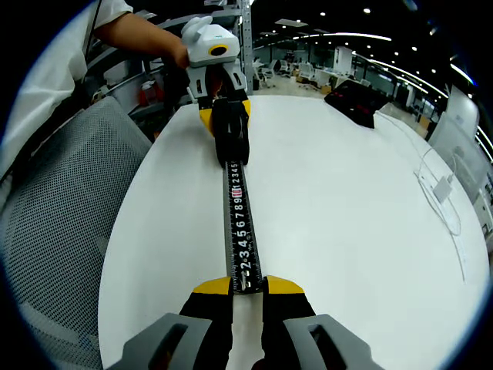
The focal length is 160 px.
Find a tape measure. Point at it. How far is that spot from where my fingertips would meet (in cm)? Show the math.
Where the fingertips would meet: at (253, 270), depth ≈ 12.5 cm
Tape measure: at (245, 273), depth ≈ 11.5 cm
Forward = object depth − fingertip depth = 11.5 − 12.5 = -1.0 cm
Right of the fingertips ≈ -0.6 cm
Down from the fingertips ≈ -0.2 cm
Total distance = √(forward² + right² + down²) = √((-1.0)² + (-0.6)² + (-0.2)²) = 1.2 cm
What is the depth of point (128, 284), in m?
0.11
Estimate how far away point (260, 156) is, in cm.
23.9
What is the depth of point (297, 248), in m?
0.14
